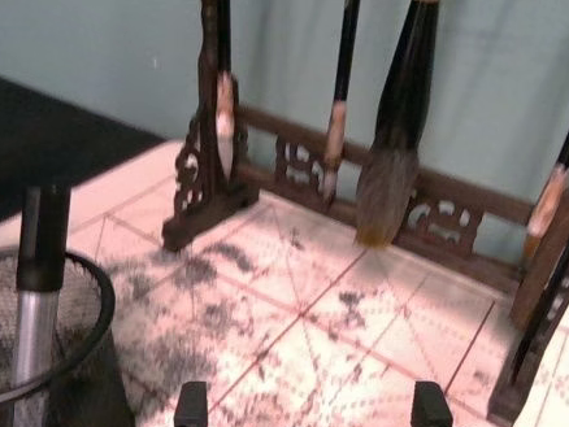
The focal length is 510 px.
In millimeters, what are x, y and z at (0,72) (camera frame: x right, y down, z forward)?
(-376, -188, 684)

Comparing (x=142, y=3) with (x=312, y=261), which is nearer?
(x=312, y=261)

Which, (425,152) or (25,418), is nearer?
(25,418)

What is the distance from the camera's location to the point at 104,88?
588 mm

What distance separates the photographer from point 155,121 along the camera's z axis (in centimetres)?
56.4

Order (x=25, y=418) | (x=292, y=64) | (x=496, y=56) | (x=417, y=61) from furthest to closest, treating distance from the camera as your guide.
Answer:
(x=292, y=64) → (x=496, y=56) → (x=417, y=61) → (x=25, y=418)

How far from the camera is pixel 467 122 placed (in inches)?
14.89

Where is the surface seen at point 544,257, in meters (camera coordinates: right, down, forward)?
(0.140, 0.024, 0.272)

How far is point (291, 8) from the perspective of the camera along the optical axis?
1.376 feet

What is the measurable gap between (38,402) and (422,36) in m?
0.23

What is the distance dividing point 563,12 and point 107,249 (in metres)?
0.35

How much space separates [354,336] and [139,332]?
137 millimetres

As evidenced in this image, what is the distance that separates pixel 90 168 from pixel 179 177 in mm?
175

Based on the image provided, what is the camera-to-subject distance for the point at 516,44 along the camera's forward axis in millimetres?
339

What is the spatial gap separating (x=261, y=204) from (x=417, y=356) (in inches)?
7.95

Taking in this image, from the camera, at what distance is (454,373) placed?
0.30m

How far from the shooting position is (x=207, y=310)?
34.3 cm

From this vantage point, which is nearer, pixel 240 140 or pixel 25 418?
pixel 25 418

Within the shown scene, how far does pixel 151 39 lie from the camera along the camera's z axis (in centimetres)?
51.8

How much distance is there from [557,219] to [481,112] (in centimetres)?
13.5

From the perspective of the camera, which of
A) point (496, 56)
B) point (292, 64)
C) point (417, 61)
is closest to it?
point (417, 61)

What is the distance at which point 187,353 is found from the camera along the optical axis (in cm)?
31.0

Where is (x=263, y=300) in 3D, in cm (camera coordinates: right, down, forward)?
(-1.5, 6.1, 35.3)
